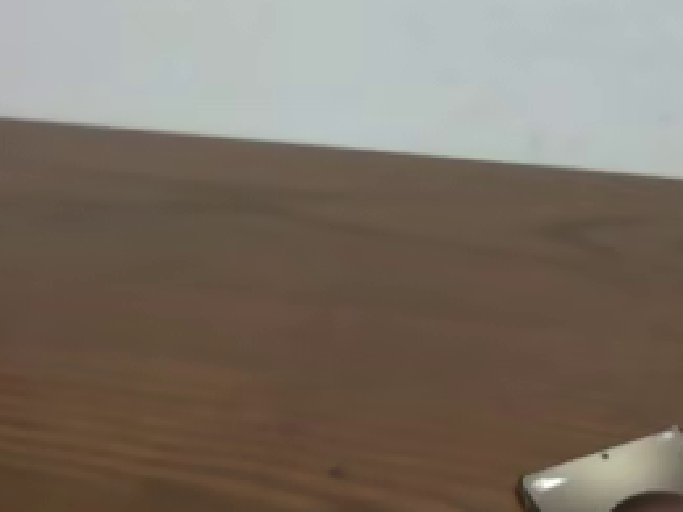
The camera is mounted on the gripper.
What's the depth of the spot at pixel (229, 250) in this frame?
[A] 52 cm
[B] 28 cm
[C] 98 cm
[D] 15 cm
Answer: [A] 52 cm
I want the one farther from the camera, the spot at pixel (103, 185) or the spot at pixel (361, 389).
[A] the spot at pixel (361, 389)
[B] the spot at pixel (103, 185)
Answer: [B] the spot at pixel (103, 185)
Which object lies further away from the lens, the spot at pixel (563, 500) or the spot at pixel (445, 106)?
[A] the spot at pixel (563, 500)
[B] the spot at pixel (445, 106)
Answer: [B] the spot at pixel (445, 106)
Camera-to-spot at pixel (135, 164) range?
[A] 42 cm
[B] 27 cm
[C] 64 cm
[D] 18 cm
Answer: [C] 64 cm
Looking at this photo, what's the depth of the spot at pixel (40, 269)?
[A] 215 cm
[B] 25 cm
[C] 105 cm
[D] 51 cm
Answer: [D] 51 cm
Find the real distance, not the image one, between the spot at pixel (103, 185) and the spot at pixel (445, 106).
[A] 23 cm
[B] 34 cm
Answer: [A] 23 cm
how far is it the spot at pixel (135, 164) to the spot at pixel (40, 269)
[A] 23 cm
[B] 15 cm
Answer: [B] 15 cm
